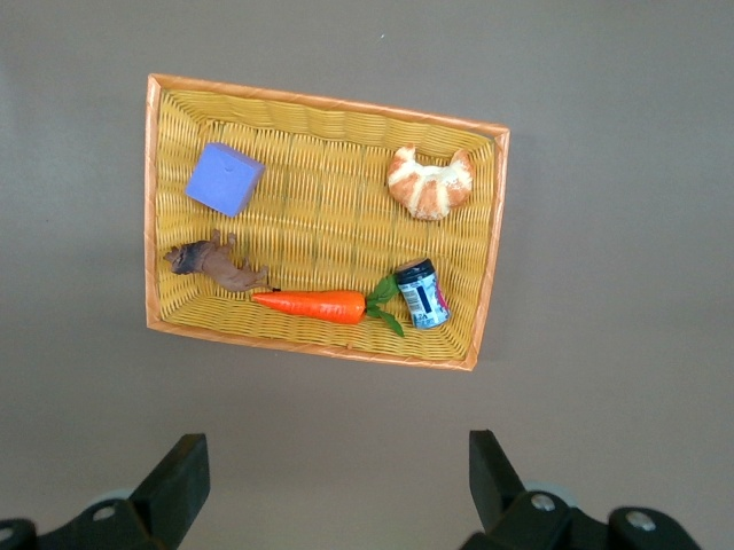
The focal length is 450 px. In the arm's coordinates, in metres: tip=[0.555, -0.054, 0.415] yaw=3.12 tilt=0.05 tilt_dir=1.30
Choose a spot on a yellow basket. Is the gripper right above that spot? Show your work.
Yellow basket: at (322, 222)
Going straight down, the gripper lands at: (362, 269)
Offset right in the picture ≈ -0.048 m
Offset up in the picture ≈ 0.061 m
Picture right, in the arm's axes = (cos(yaw), sin(yaw)) = (cos(3.12), sin(3.12)) = (-1.000, 0.022)
Picture up, in the arm's axes = (-sin(yaw), cos(yaw)) = (-0.022, -1.000)
Move = offset right × picture right + offset up × picture up = -0.048 × (-1.000, 0.022) + 0.061 × (-0.022, -1.000) = (0.047, -0.062) m
New position = tip + move = (0.555, -0.054) + (0.047, -0.062) = (0.602, -0.116) m
Length of the move = √(0.047² + (-0.062)²) = 0.078 m
Lined up (within 0.02 m)? 0.078 ≥ 0.02, so no
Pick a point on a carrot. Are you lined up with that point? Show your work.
Carrot: at (337, 306)
Going straight down, the gripper lands at: (362, 269)
Offset right in the picture ≈ -0.030 m
Offset up in the picture ≈ -0.040 m
Picture right, in the arm's axes = (cos(yaw), sin(yaw)) = (cos(3.12), sin(3.12)) = (-1.000, 0.022)
Picture up, in the arm's axes = (-sin(yaw), cos(yaw)) = (-0.022, -1.000)
Move = offset right × picture right + offset up × picture up = -0.030 × (-1.000, 0.022) + (-0.040) × (-0.022, -1.000) = (0.031, 0.039) m
New position = tip + move = (0.555, -0.054) + (0.031, 0.039) = (0.586, -0.015) m
Length of the move = √(0.031² + 0.039²) = 0.050 m
Lined up (within 0.02 m)? 0.050 ≥ 0.02, so no
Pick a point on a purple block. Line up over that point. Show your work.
Purple block: at (225, 177)
Going straight down, the gripper lands at: (362, 269)
Offset right in the picture ≈ -0.147 m
Offset up in the picture ≈ 0.116 m
Picture right, in the arm's axes = (cos(yaw), sin(yaw)) = (cos(3.12), sin(3.12)) = (-1.000, 0.022)
Picture up, in the arm's axes = (-sin(yaw), cos(yaw)) = (-0.022, -1.000)
Move = offset right × picture right + offset up × picture up = -0.147 × (-1.000, 0.022) + 0.116 × (-0.022, -1.000) = (0.144, -0.119) m
New position = tip + move = (0.555, -0.054) + (0.144, -0.119) = (0.699, -0.173) m
Length of the move = √(0.144² + (-0.119)²) = 0.187 m
Lined up before the move (within 0.02 m)? 0.187 ≥ 0.02, so no
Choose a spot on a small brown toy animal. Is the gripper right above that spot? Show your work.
Small brown toy animal: at (202, 257)
Going straight down, the gripper lands at: (362, 269)
Offset right in the picture ≈ -0.183 m
Offset up in the picture ≈ 0.027 m
Picture right, in the arm's axes = (cos(yaw), sin(yaw)) = (cos(3.12), sin(3.12)) = (-1.000, 0.022)
Picture up, in the arm's axes = (-sin(yaw), cos(yaw)) = (-0.022, -1.000)
Move = offset right × picture right + offset up × picture up = -0.183 × (-1.000, 0.022) + 0.027 × (-0.022, -1.000) = (0.182, -0.031) m
New position = tip + move = (0.555, -0.054) + (0.182, -0.031) = (0.737, -0.085) m
Length of the move = √(0.182² + (-0.031)²) = 0.185 m
Lined up (within 0.02 m)? 0.185 ≥ 0.02, so no
